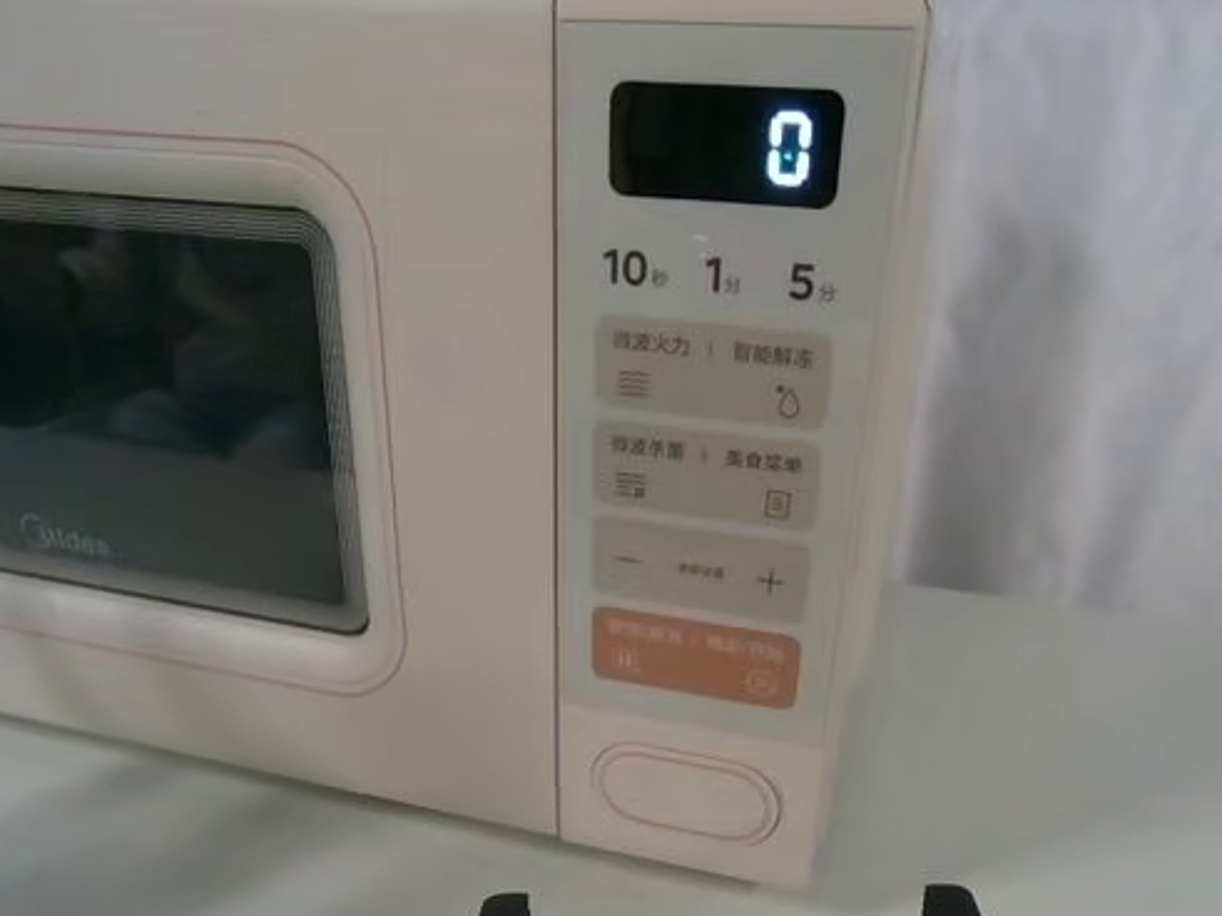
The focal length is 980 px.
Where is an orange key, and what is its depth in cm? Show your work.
Location: (698, 658)
Endpoints: (593, 641), (797, 675)
Apparent size = √((797 - 593)² + (675 - 641)²) = 207 px
True size ≈ 5.8 cm
Distance from the camera = focal length · true size / apparent size = 980 · 5.8 / 207 = 27.5 cm
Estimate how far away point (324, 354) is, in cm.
26.5
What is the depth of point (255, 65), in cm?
23.3
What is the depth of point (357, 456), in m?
0.276
